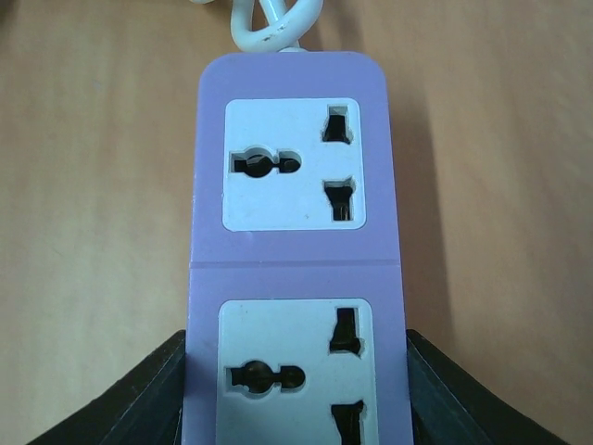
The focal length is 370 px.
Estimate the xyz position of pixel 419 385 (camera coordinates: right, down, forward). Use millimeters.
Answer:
(24, 32, 70)

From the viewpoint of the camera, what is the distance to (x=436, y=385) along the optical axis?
65mm

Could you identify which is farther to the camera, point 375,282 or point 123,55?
point 123,55

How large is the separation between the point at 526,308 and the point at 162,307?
0.110 meters

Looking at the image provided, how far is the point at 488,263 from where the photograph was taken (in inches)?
4.32

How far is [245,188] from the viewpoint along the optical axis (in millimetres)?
83

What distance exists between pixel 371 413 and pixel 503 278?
63mm

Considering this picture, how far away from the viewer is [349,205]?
0.278ft

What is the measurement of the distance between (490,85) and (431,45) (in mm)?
24

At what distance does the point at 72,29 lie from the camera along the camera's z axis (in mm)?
138

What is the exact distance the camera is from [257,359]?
74 millimetres

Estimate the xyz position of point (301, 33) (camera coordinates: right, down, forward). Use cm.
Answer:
(0.2, -5.5, 10.8)

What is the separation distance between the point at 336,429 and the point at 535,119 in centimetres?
11.3

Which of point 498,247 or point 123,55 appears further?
point 123,55

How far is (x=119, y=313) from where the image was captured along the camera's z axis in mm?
114

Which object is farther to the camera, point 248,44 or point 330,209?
point 248,44

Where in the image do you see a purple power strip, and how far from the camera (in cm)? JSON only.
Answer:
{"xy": [295, 270], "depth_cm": 7.8}

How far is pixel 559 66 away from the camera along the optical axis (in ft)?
0.399
